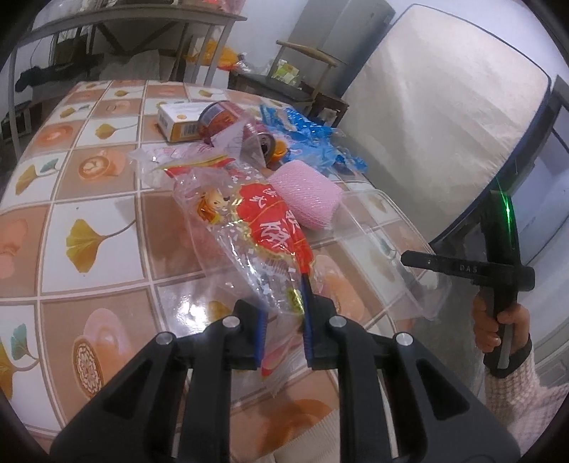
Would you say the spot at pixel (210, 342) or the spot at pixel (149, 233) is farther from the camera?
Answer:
The spot at pixel (149, 233).
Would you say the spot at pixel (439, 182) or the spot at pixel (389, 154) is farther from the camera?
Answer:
The spot at pixel (389, 154).
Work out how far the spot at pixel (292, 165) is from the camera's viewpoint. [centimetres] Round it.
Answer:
26cm.
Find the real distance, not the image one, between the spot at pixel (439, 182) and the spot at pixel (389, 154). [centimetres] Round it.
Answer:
45cm.
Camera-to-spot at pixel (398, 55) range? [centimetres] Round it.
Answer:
125cm.
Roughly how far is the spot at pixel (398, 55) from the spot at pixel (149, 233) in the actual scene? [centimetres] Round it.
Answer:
214cm.
